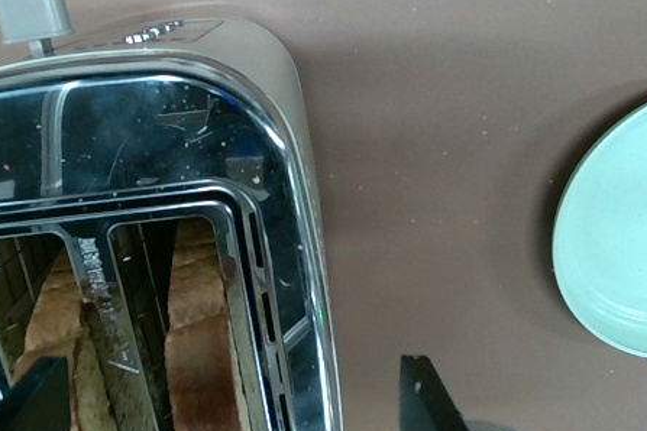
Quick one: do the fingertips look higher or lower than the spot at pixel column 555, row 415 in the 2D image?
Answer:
Higher.
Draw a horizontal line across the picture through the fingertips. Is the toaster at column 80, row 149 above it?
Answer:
Yes.
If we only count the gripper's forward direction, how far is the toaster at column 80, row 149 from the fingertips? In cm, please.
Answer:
~1.9 centimeters.
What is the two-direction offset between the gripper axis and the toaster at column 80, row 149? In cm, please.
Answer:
Left: 5.1 centimeters / up: 6.3 centimeters.
